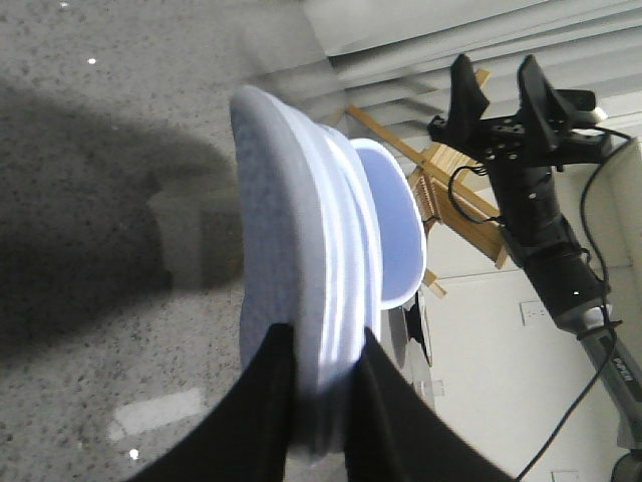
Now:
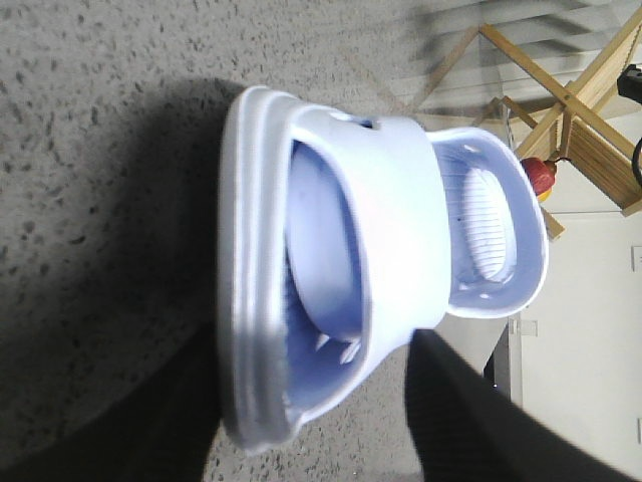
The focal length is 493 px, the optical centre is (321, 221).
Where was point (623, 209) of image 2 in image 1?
[495, 261]
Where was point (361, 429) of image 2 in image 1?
hidden
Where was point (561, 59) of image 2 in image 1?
[425, 137]
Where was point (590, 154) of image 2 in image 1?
[454, 212]
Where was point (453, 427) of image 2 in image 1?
on the gripper
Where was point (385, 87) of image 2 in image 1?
[226, 133]
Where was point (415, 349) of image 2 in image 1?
on the gripper
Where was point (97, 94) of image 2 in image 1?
out of view
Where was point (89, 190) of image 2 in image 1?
out of view
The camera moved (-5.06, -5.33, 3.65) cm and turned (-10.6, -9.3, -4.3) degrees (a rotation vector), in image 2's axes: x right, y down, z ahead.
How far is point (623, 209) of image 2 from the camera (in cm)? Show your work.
Same point in image 1: (495, 261)
Lens distortion: small
Without the rotation = (495, 261) rotated by (10.6, 9.3, 4.3) degrees = (591, 186)
Disparity in x = 591 − 623 = -32 px
Pixels from centre = 591 − 321 = 270 px
Depth = (focal length × move right − pixels from centre × move ahead) ÷ disparity = (493 × (-5.06) − 270 × 3.65) ÷ (-32) = (-2494.58 − 985.5) ÷ (-32) = -3480.08 ÷ (-32) = 108.8 cm
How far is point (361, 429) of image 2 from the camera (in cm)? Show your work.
Same point in image 1: hidden, so can't triangulate
Depth by eye ≈ 28.8 cm
